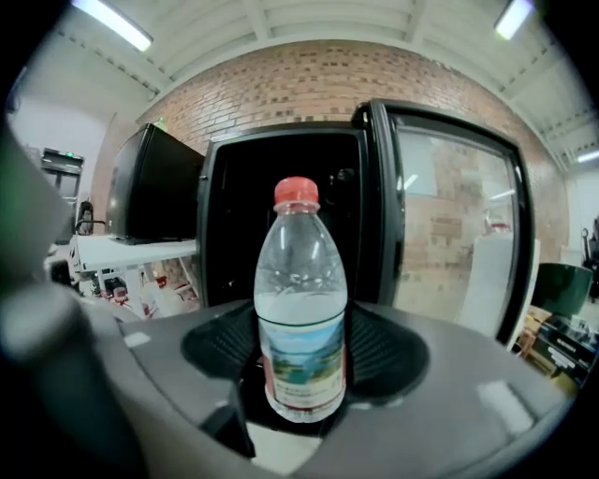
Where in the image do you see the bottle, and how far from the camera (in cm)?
(301, 309), 6.6 cm

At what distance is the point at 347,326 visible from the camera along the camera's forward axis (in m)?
0.079

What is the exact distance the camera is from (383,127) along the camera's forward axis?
0.157 metres

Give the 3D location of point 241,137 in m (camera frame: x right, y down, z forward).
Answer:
(-0.130, -0.217, 0.264)

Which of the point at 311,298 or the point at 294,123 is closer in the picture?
the point at 311,298

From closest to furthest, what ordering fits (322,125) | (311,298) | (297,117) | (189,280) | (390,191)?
(311,298) < (390,191) < (322,125) < (189,280) < (297,117)

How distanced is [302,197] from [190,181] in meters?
0.820

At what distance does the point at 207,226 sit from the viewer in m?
0.282

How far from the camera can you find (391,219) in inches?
6.21

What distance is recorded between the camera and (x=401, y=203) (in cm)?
16.2

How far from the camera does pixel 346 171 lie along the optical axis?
0.264m

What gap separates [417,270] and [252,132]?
0.401m

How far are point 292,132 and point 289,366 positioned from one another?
335 millimetres

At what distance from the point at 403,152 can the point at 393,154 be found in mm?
35

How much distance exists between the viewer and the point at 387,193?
15.9 cm

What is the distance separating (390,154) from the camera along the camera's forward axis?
156mm

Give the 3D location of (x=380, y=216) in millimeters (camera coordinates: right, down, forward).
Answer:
(102, -25, 167)

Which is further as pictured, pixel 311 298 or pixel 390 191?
pixel 390 191
